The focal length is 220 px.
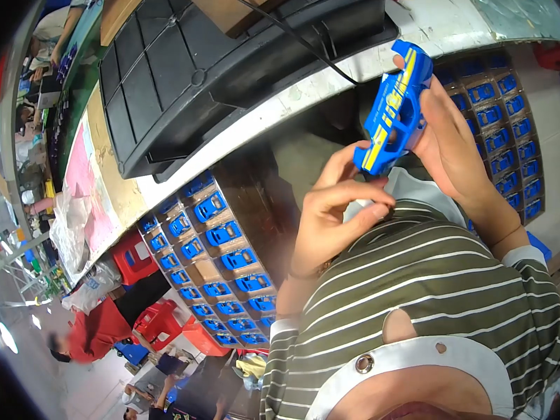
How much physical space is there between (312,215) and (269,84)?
0.177 m

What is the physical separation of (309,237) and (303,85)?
0.182 meters

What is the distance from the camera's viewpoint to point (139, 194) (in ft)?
1.331

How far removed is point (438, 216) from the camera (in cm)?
29.1

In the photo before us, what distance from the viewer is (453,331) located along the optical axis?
0.357ft

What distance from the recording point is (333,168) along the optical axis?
207 mm

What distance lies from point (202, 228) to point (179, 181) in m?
0.263

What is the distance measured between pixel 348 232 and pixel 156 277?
5.401 feet

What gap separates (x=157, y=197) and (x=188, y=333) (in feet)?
4.129

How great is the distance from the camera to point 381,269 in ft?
0.663

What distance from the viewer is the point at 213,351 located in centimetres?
128.6

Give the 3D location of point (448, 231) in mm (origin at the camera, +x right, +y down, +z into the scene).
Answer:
(175, 24, 173)

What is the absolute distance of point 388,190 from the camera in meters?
0.366

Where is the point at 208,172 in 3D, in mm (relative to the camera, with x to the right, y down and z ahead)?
(-173, -89, 496)

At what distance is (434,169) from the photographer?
16.5cm

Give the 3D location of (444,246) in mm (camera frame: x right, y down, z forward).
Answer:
(163, 38, 166)

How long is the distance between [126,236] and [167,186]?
5.459 feet

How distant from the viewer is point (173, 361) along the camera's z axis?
2273mm
